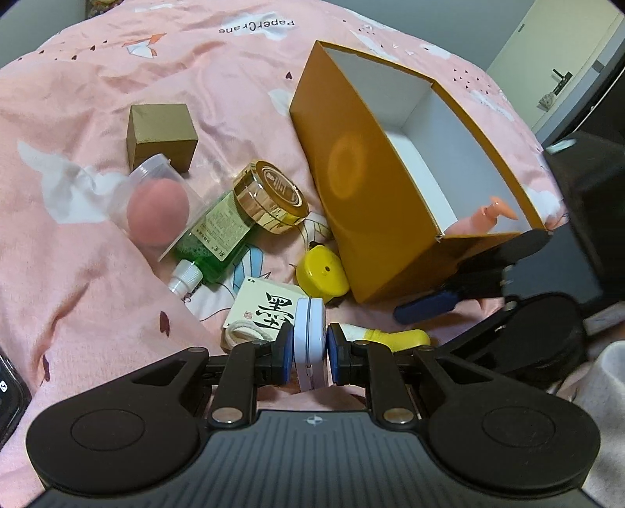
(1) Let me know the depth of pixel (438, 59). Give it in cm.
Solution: 90.4 cm from the camera.
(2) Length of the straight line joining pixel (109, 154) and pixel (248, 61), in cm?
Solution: Somewhere around 26.3 cm.
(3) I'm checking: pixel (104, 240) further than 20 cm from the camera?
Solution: No.
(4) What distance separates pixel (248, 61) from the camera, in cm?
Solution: About 35.0 cm from the camera.
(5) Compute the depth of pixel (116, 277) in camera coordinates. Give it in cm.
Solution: The depth is 13.4 cm.
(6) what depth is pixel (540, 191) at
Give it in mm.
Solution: Close to 327 mm.
